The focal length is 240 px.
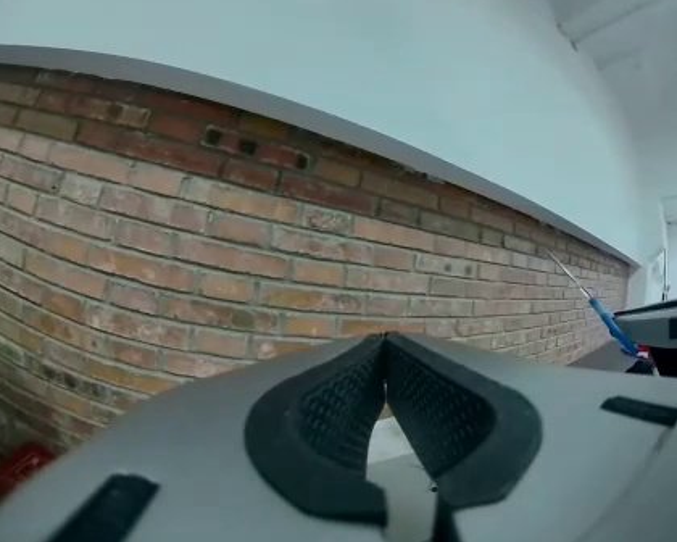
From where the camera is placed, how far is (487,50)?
0.48m

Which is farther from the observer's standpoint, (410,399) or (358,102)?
(358,102)

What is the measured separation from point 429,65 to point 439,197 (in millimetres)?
355

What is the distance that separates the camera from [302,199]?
0.51 m

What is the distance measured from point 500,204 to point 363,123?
60.9 centimetres

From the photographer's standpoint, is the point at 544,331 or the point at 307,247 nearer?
the point at 307,247

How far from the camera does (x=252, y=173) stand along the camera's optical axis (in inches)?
18.79

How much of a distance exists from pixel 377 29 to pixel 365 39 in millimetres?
56

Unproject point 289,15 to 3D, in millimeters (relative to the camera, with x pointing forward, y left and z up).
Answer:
(316, 120, 484)

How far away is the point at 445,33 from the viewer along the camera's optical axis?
0.42m

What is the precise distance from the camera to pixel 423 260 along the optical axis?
623 mm

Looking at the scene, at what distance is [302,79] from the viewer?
1.143 ft

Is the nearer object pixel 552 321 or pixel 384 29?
pixel 384 29

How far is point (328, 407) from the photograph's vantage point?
82 mm

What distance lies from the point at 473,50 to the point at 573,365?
1.59m

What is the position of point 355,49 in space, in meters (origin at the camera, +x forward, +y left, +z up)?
(0.365, -0.019, 0.442)

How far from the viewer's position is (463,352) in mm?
90
